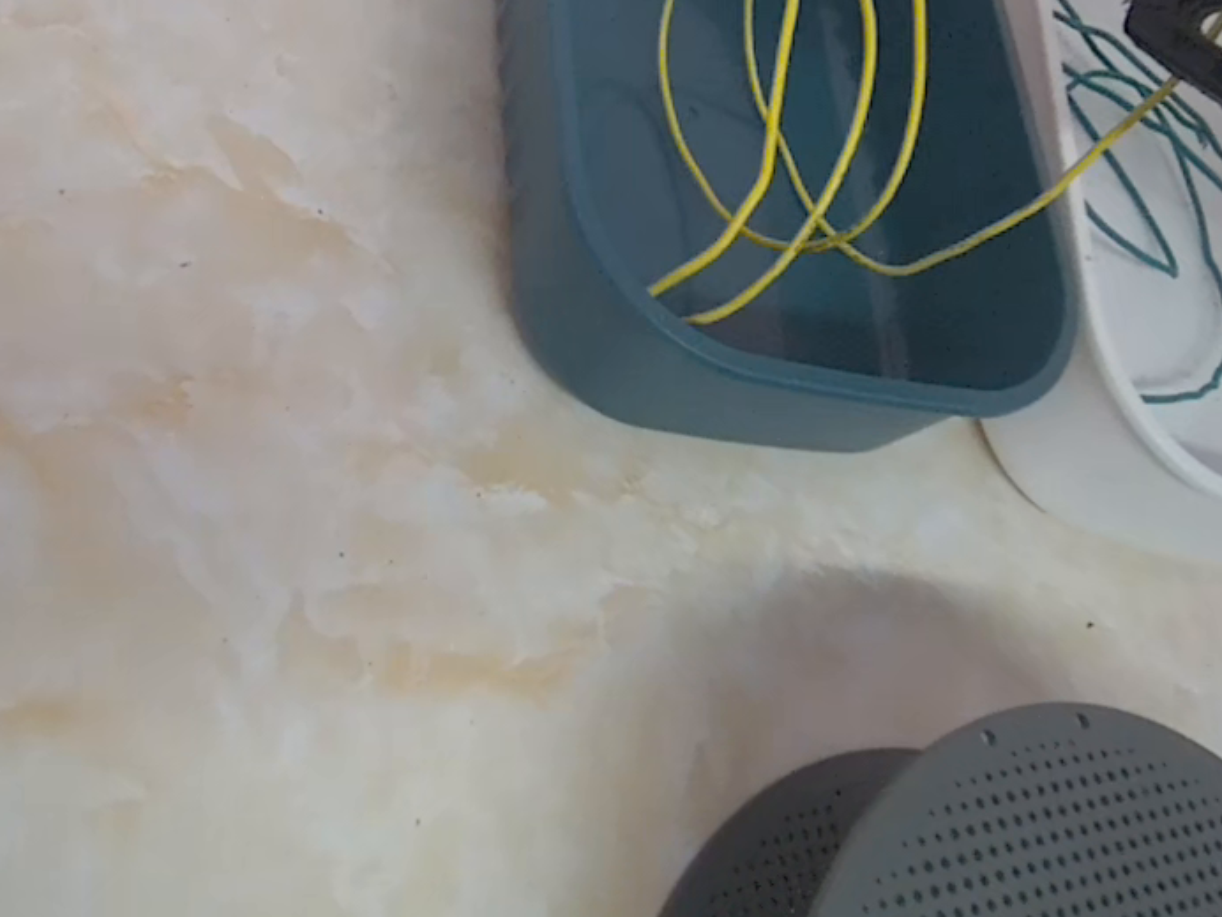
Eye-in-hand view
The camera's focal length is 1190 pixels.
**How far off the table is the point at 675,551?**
Measured up from the table, the point at 675,551 is at 0.0 inches.

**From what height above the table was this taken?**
The camera is 10.9 inches above the table.

